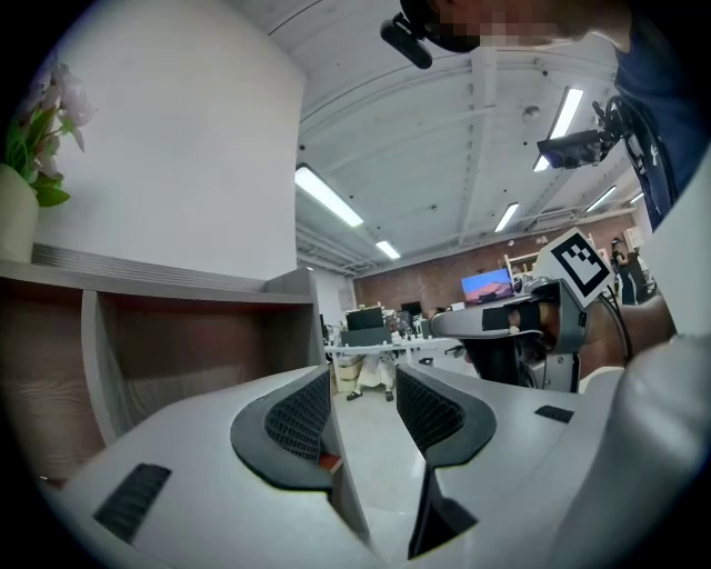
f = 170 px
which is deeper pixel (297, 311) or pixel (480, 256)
pixel (480, 256)
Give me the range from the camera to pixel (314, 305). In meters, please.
0.25
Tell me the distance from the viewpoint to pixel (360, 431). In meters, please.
1.42
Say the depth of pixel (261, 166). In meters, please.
0.35
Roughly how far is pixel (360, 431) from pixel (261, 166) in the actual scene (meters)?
2.17
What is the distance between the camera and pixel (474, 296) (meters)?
3.90
